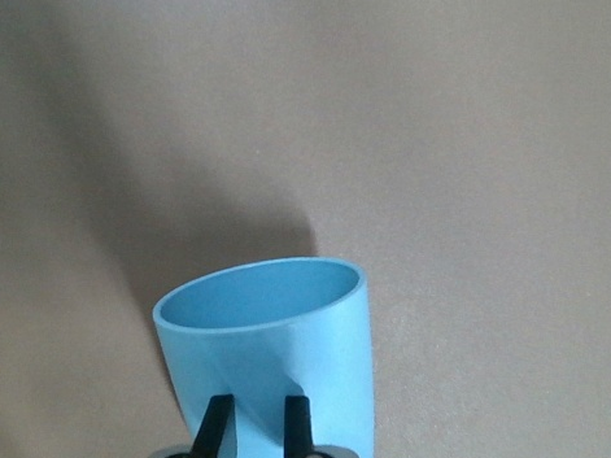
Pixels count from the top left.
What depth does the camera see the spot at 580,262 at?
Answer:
roughly 9.9 in
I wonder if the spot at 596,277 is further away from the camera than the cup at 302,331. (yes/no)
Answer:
yes
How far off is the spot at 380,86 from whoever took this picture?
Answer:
roughly 9.1 in
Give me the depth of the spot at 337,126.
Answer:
roughly 9.1 in
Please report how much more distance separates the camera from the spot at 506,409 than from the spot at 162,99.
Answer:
roughly 1.4 in
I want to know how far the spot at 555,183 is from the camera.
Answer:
roughly 9.7 in
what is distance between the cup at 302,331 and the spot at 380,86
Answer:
roughly 5.0 in
